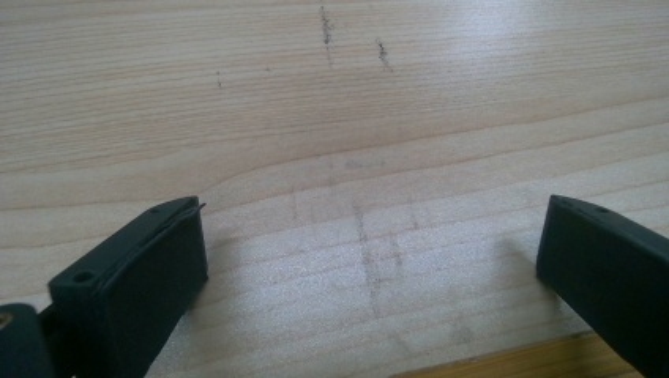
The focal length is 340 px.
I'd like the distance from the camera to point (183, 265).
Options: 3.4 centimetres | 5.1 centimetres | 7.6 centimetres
7.6 centimetres
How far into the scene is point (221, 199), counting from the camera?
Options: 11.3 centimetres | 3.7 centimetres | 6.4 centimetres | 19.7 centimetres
11.3 centimetres
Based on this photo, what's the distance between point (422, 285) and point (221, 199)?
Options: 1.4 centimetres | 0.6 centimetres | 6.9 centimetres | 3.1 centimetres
6.9 centimetres
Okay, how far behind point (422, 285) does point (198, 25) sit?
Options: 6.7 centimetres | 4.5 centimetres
4.5 centimetres
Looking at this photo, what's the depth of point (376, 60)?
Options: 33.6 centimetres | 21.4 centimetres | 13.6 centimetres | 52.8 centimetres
13.6 centimetres
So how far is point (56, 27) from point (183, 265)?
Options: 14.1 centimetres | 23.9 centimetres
14.1 centimetres
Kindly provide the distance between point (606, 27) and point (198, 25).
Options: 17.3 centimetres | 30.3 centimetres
17.3 centimetres
